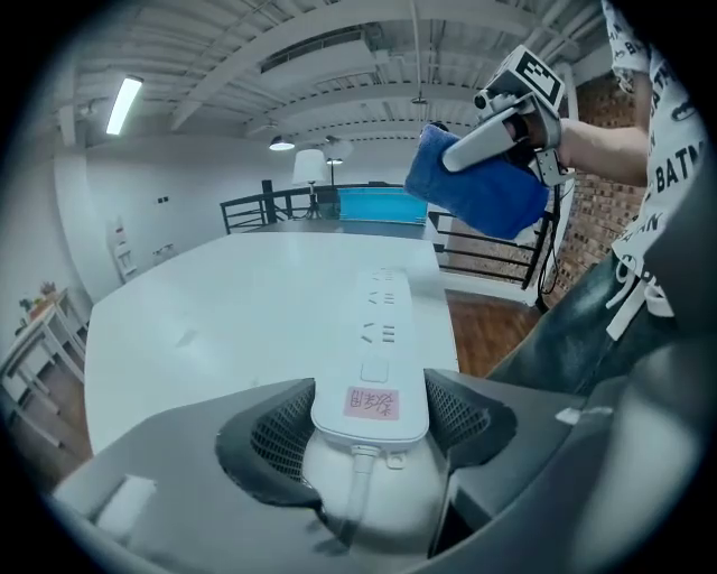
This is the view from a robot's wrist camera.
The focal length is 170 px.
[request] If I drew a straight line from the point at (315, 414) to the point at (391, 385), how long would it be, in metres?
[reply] 0.041
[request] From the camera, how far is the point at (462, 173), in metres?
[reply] 0.129
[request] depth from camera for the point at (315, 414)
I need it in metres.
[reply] 0.068
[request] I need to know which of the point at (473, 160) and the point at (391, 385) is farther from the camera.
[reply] point at (473, 160)
